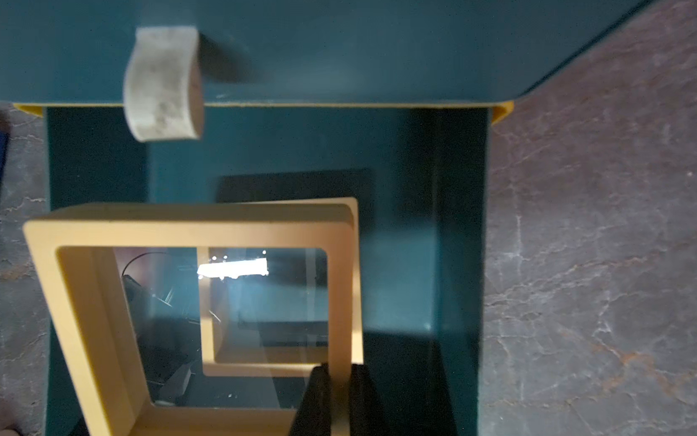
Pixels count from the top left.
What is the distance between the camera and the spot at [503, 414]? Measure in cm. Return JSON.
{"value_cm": 16.6}
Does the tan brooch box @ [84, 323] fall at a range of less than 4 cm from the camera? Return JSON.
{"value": false}
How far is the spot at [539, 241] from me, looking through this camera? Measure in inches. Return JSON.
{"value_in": 6.6}
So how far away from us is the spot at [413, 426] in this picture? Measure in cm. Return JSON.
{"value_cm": 16.7}
